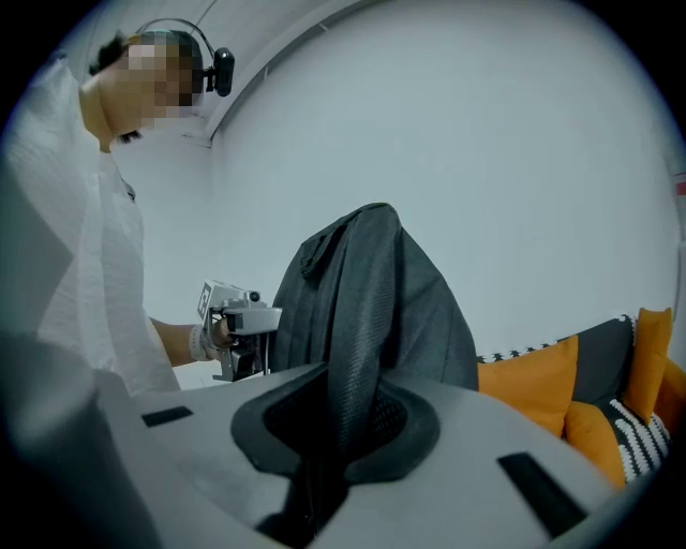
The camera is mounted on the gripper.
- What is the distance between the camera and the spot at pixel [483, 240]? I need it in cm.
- Estimated at 41 cm.
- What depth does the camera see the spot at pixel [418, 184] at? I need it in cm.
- 48 cm from the camera.
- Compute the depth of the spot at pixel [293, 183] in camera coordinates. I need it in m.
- It's about 0.72 m away.
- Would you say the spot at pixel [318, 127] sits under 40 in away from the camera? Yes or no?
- yes
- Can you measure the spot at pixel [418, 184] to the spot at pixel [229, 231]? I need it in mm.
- I get 1219 mm.
